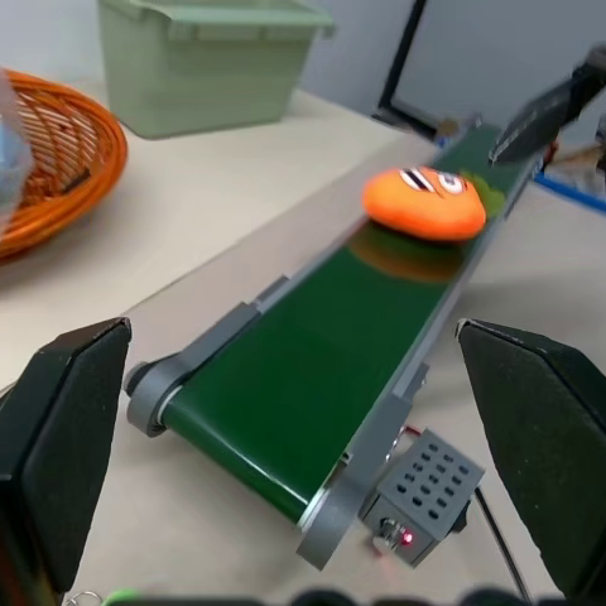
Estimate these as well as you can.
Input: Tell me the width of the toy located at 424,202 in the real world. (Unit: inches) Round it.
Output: 2
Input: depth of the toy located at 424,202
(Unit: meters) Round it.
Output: 0.36
